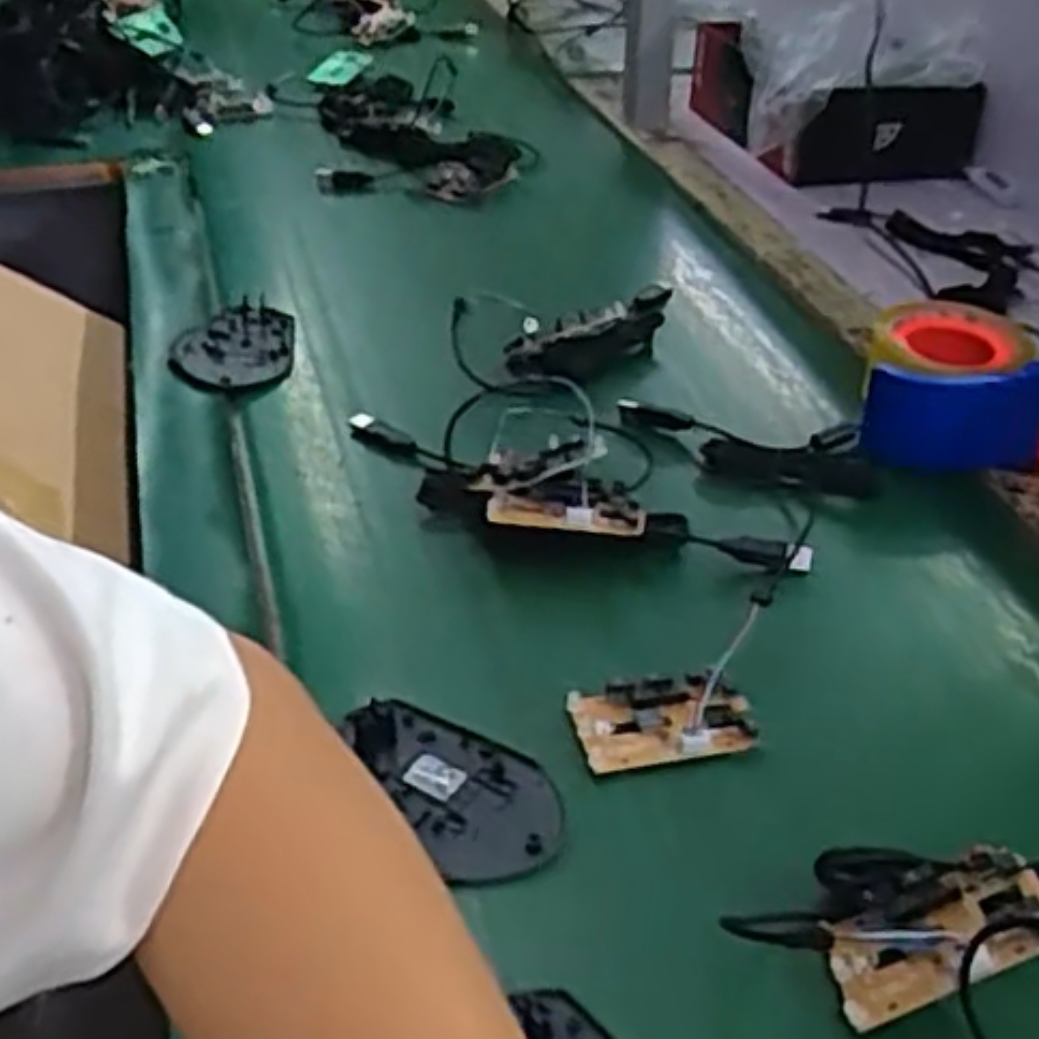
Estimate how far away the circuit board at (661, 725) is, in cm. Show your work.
Edges: (574, 737), (751, 707)
Actual size ≈ 7.8 cm
Apparent size = sqrt((751 - 574)^2 + (737 - 707)^2) = 180 px
Focal length ≈ 1260 px
Distance = focal length * actual size / apparent size = 1260 * 7.8 / 180 = 54.6 cm
